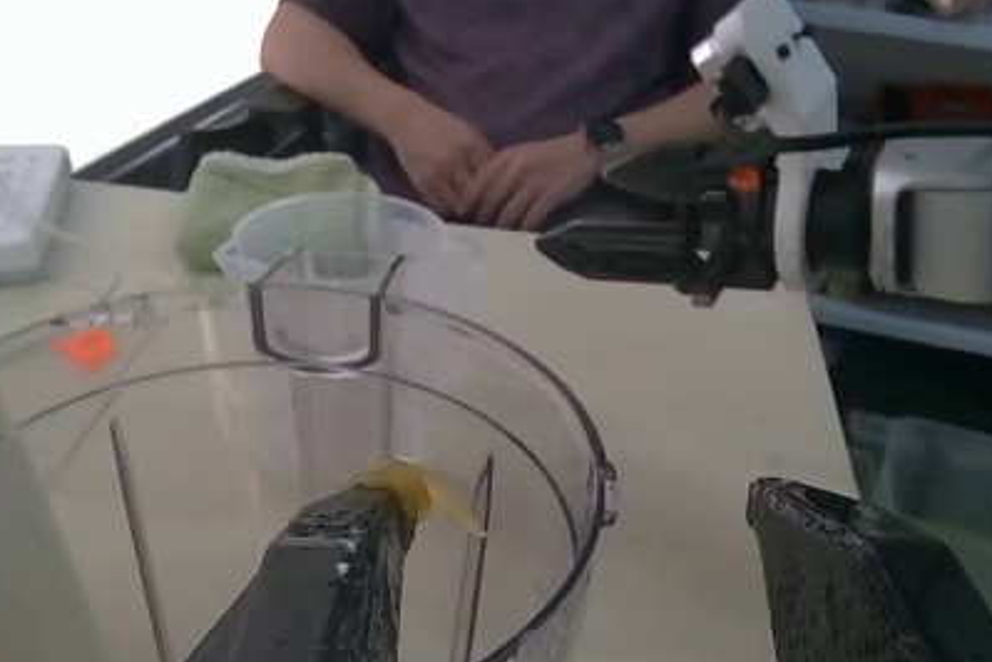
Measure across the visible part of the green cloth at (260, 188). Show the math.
Actual size ≈ 12.3 cm
Opposite edges: (179, 228), (331, 154)
Apparent size = √((331 - 179)² + (228 - 154)²) = 169 px
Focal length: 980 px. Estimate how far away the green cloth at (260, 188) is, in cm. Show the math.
Depth = focal length × actual size / apparent size = 980 × 12.3 / 169 = 71.3 cm
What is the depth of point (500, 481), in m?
0.212
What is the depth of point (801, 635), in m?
0.088
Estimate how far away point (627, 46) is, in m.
1.013
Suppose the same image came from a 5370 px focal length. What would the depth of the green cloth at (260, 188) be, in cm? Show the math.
Depth = focal length × actual size / apparent size = 5370 × 12.3 / 169 = 390.8 cm
